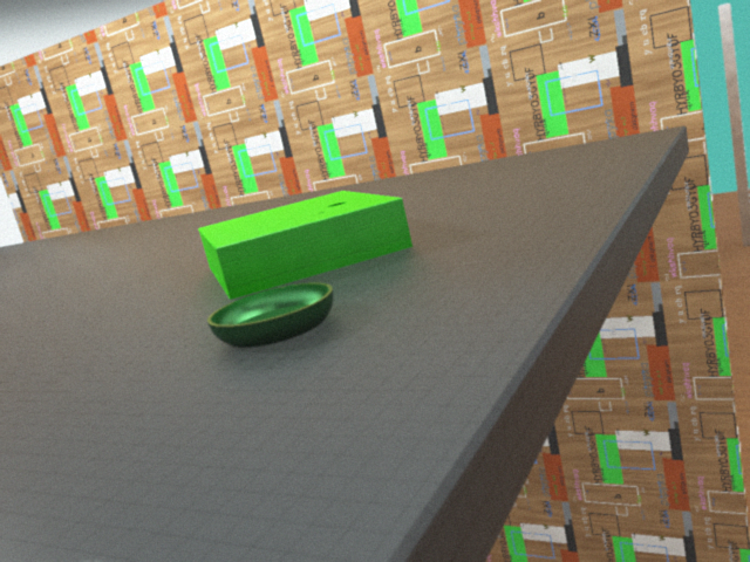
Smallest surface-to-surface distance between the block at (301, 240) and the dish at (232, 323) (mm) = 62
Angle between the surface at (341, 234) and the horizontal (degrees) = 90
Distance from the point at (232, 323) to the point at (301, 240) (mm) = 93
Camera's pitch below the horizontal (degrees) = 13
